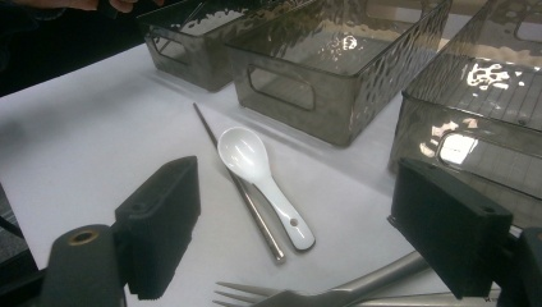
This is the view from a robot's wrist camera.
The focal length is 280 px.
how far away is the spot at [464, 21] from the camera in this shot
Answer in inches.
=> Approx. 14.9 in.
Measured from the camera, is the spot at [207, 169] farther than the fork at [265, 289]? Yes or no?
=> Yes.
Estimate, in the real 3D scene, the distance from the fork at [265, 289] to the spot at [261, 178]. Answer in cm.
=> Approx. 9.7 cm.
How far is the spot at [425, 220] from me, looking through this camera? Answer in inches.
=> Approx. 3.2 in.
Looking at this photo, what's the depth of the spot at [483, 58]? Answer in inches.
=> Approx. 14.1 in.
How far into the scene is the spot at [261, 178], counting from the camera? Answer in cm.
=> Approx. 25.1 cm.
